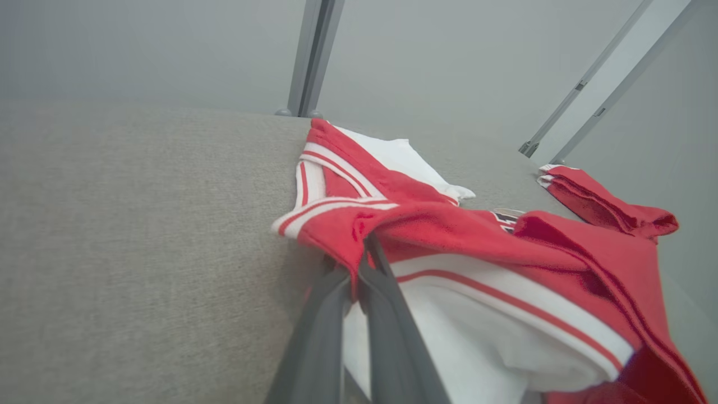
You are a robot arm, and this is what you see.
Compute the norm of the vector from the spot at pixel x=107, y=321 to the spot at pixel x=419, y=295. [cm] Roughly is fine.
14cm
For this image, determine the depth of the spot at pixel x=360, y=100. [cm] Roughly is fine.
67cm
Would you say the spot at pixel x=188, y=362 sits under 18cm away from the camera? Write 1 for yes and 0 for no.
1
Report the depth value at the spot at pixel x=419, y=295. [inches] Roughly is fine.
5in
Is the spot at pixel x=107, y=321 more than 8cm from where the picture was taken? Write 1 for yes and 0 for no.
1
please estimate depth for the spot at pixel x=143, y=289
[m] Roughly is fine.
0.13m
